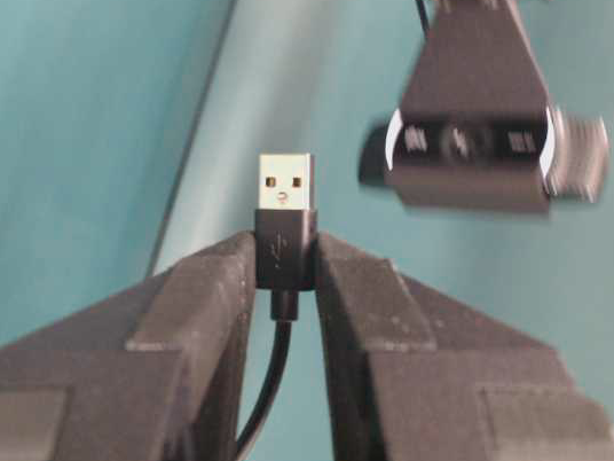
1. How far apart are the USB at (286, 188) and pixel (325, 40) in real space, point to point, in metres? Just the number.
0.523
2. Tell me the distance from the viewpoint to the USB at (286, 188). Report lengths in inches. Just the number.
6.3
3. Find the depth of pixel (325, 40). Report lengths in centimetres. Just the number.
65.8
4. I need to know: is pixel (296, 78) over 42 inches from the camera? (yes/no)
no
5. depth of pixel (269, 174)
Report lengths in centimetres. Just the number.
16.0
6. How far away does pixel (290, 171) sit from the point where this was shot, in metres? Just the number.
0.160
